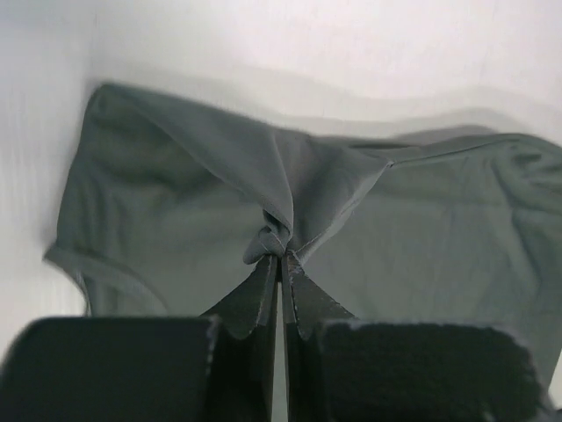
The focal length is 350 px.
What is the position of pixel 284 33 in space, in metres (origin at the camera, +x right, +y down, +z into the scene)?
(0.001, -0.125, 0.235)

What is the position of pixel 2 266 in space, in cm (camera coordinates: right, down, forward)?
(-17.1, 3.0, 20.7)

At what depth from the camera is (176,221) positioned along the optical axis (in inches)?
9.12

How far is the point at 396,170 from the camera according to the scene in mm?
278

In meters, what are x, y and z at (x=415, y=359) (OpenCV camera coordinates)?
(0.012, 0.013, 0.031)

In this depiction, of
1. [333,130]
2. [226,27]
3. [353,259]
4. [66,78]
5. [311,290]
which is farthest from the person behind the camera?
[353,259]

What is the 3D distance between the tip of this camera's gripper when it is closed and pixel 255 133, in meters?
0.108

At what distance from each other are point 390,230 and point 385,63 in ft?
0.448

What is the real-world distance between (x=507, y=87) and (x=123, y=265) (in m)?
0.364

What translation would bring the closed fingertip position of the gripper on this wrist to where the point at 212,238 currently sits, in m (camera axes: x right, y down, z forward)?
(-0.049, -0.001, 0.095)

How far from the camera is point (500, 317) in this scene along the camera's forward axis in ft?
1.305

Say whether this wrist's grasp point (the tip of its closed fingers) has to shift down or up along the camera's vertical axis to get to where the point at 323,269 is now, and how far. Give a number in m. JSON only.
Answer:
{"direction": "down", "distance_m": 0.026}

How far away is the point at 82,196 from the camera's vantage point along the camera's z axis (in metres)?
0.209

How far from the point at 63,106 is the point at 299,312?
198 mm

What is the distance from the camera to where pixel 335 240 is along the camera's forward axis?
0.908 feet

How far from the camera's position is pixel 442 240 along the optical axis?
1.078ft

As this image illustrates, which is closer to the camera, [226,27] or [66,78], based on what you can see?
[66,78]

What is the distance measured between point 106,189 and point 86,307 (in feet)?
0.264

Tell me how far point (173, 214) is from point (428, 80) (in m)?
0.231

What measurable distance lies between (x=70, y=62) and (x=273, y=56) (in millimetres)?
125

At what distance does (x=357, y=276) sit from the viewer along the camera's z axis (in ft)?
0.987

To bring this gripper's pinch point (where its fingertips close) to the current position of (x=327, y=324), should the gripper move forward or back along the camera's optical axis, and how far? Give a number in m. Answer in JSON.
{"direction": "back", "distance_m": 0.116}

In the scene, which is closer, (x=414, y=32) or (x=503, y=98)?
(x=414, y=32)

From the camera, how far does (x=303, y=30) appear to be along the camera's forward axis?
239mm

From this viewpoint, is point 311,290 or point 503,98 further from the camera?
point 503,98

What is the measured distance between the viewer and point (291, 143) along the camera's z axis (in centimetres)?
24.4

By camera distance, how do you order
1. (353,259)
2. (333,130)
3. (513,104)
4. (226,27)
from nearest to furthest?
(226,27)
(333,130)
(353,259)
(513,104)
